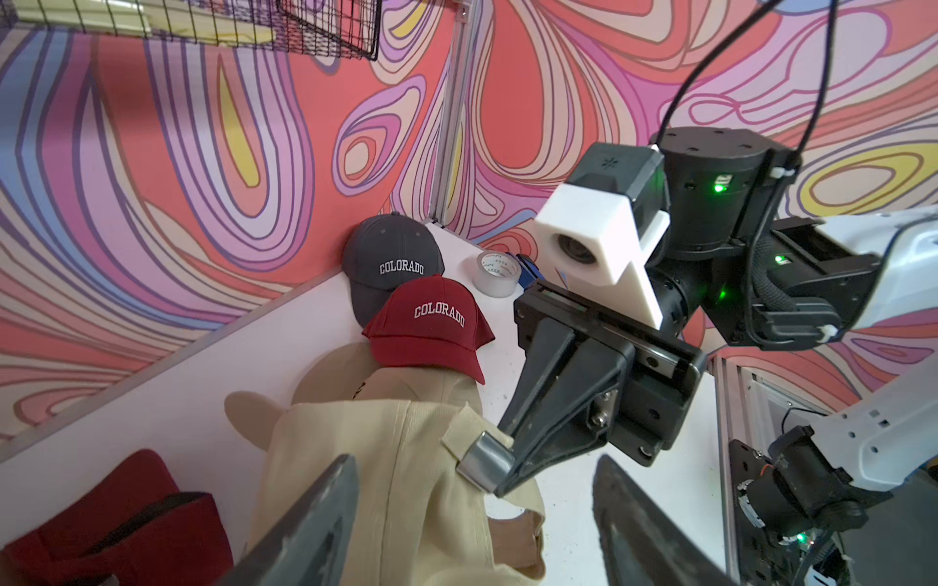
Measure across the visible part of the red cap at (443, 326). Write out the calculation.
Actual span ≈ 20.0 cm
Endpoints: (377, 314), (493, 335)
Span in pixels = sqrt((493 - 377)^2 + (335 - 314)^2) = 118 px
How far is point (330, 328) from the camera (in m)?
0.535
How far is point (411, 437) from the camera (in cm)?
15.2
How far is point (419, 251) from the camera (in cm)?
60.2
